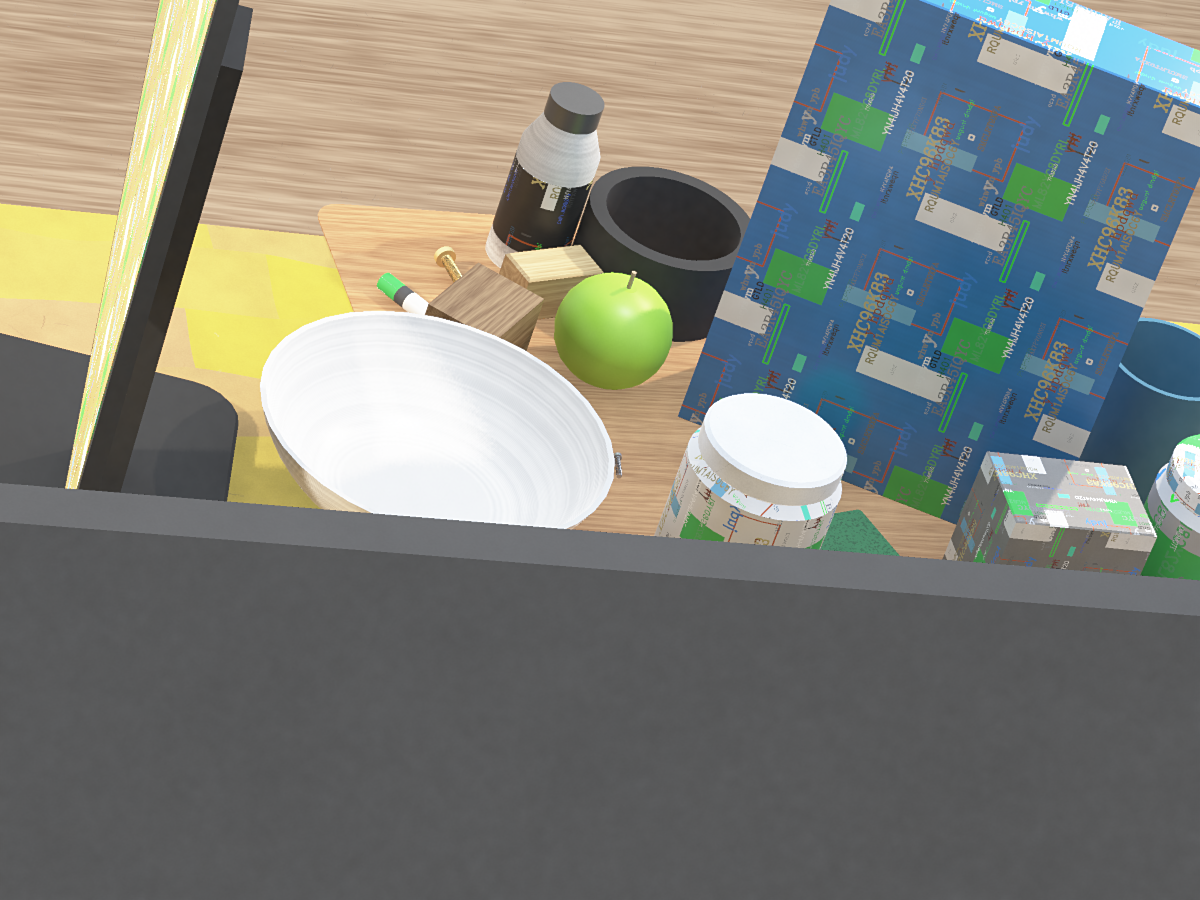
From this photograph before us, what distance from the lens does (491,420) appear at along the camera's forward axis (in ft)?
8.499

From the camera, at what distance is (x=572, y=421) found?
2.573 meters

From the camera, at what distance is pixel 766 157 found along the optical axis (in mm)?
4425

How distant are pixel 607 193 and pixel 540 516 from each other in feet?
0.855

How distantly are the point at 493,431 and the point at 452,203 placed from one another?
1650 millimetres

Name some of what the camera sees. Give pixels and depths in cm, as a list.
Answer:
- cup [1149,403]: 267.7 cm
- battery [401,294]: 267.5 cm

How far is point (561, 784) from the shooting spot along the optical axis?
1749 mm

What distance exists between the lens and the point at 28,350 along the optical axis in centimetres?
254.2

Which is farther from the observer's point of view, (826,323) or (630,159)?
(630,159)

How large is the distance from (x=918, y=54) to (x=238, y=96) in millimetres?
1800

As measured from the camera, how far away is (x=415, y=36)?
4.418 metres

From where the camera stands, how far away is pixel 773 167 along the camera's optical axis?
8.463ft

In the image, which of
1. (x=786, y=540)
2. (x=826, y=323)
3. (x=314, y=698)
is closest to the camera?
(x=314, y=698)

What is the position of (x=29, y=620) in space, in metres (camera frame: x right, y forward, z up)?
(-0.186, 1.647, -0.055)

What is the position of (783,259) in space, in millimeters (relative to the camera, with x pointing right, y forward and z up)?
(94, 2607, 98)

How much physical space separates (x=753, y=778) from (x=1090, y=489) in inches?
33.29

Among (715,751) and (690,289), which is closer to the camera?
(715,751)

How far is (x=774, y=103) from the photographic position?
4501 millimetres
